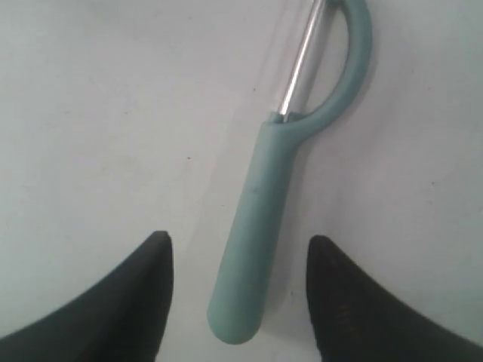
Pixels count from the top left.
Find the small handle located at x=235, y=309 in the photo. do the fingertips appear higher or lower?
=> higher
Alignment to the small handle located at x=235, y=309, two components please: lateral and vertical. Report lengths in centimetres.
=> 0.1 centimeters to the left and 4.0 centimeters down
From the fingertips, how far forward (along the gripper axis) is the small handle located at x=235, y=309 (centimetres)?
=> 2.5 centimeters
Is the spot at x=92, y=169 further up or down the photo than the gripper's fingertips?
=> up
